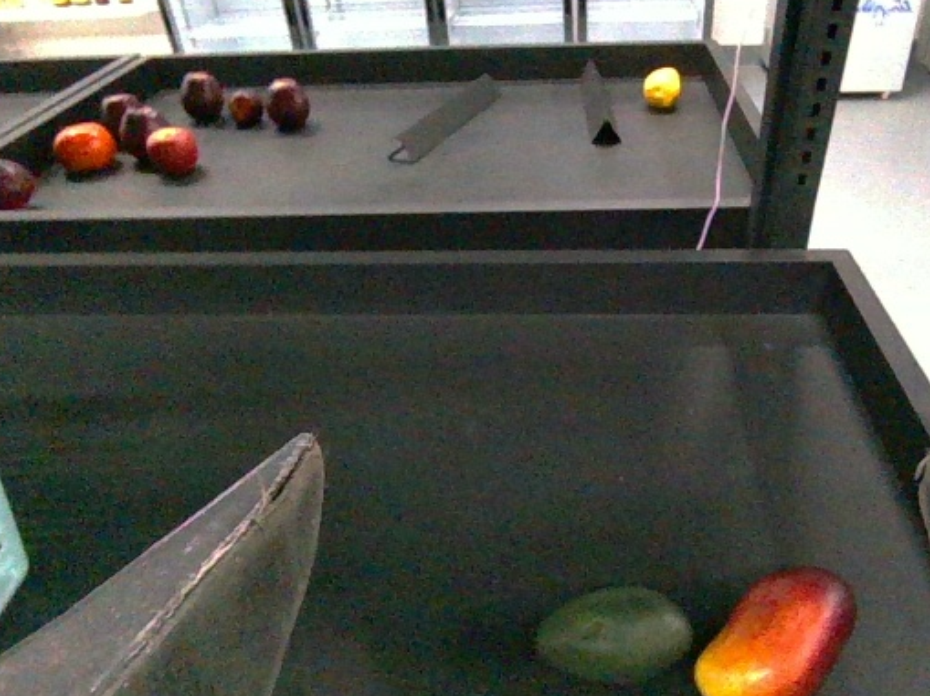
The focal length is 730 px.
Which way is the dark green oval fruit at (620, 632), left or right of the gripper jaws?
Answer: Right.
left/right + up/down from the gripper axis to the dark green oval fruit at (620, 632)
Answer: 2.8 cm right, then 33.5 cm down.
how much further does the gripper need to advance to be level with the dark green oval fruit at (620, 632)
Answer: 21.3 cm.
